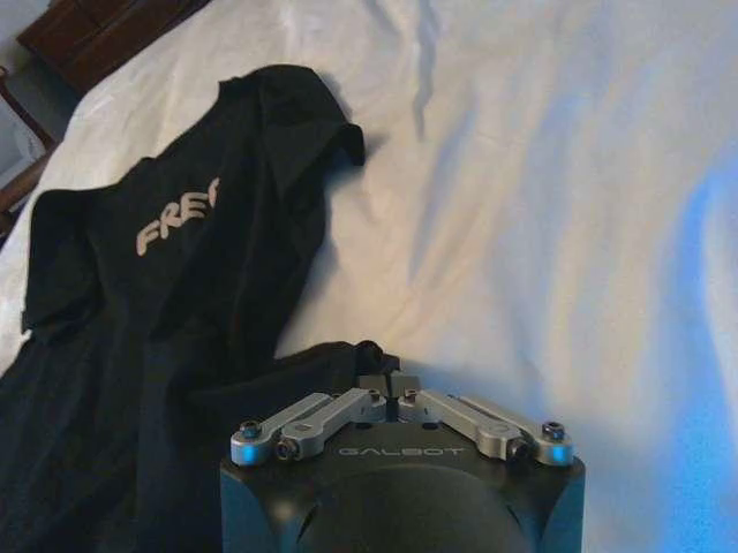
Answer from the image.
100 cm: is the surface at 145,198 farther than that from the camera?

No

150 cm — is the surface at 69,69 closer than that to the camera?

No

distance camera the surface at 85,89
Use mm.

2678 mm

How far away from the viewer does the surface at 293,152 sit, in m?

0.428 m

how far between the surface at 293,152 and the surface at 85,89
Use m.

2.941 m

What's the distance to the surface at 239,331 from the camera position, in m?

0.326 m

